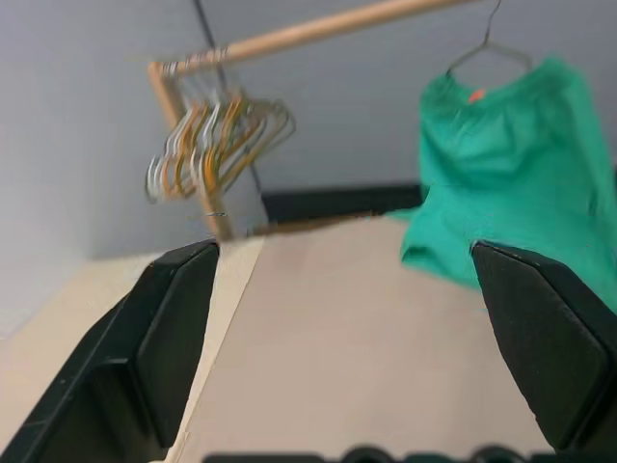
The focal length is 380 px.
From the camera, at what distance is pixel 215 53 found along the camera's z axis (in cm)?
56.2

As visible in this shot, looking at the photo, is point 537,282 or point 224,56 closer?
point 537,282

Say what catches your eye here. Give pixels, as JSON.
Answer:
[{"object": "wire hanger", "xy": [490, 48]}]

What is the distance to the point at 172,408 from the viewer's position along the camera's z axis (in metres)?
0.07

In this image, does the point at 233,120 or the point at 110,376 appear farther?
the point at 233,120

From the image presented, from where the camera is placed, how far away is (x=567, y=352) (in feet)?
0.22

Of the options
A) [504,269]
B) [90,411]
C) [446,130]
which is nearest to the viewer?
[90,411]

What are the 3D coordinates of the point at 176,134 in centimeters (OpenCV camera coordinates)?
(-20.8, -16.1, 61.0)

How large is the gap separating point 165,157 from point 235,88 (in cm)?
15.9

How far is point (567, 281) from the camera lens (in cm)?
7.3

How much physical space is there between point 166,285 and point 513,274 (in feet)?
0.25

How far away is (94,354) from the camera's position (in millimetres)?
60

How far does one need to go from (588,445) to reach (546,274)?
1.21 inches

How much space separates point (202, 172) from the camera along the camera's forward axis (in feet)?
1.77

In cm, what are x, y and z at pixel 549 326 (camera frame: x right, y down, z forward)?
(4.8, 1.8, 7.3)

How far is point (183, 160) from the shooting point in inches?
22.28

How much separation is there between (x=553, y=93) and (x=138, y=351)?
0.51m

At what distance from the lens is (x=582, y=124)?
1.291 ft
